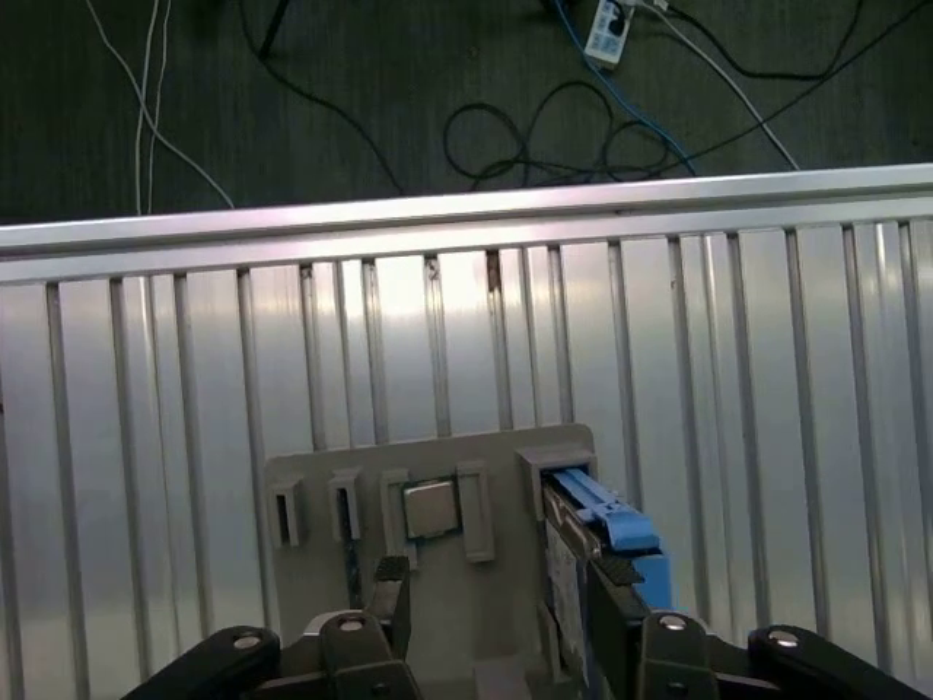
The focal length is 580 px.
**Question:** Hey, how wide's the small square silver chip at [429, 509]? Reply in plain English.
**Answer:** I'd put it at 1.2 inches.

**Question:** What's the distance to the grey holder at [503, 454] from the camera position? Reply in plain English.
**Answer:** Around 14.3 inches.

